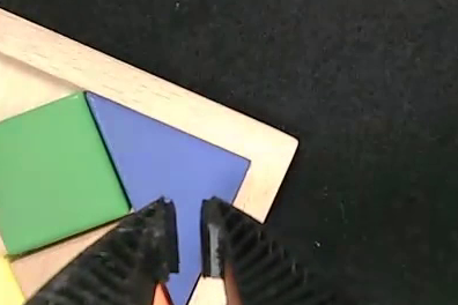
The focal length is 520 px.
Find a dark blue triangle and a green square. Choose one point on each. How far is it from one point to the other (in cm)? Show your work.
Dark blue triangle: pixel (160, 161), depth ≈ 14.7 cm
Green square: pixel (42, 166), depth ≈ 14.3 cm
Gap in the image plane ≈ 3.2 cm
Depth gap = 14.7 - 14.3 = 0.4 cm
Total distance = sqrt(gap in the image plane^2 + depth gap^2) = sqrt(3.2^2 + 0.4^2) = 3.2 cm
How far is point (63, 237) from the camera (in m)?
0.146
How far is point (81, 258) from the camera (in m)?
0.108
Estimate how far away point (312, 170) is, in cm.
15.4
